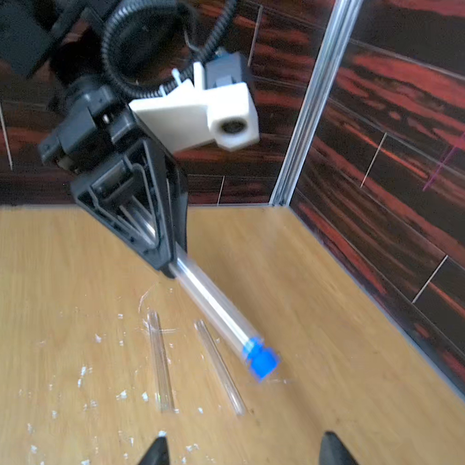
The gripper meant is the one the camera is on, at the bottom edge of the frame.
Is the tube at (228, 319) less than 21 centimeters from the gripper's fingertips? True or false?
Answer:
True.
My fingers vs the small blue stopper at (261, 358): how far apart, left to right (cm)?
Answer:
Right: 1.3 centimeters.
how far till the fingertips are even with the small blue stopper at (261, 358)
[cm]
Answer:
Approx. 8.0 centimeters.
